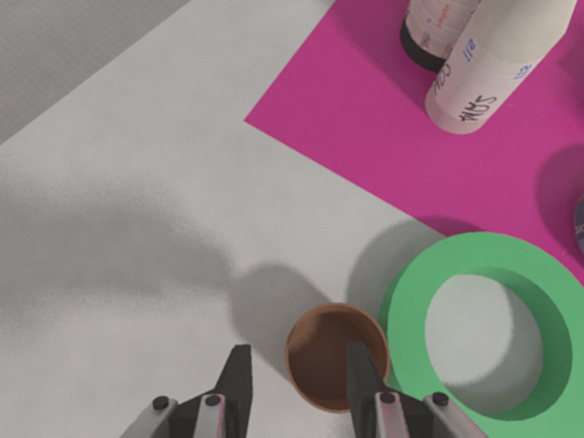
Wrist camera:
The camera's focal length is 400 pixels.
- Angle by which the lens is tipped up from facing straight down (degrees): 19
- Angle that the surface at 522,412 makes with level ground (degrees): 90
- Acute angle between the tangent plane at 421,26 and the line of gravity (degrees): 0
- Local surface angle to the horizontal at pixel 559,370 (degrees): 90
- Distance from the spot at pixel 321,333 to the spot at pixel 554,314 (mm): 125
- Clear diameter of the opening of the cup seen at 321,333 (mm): 46
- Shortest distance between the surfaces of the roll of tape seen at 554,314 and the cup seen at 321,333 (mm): 4
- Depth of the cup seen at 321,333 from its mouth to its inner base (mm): 38
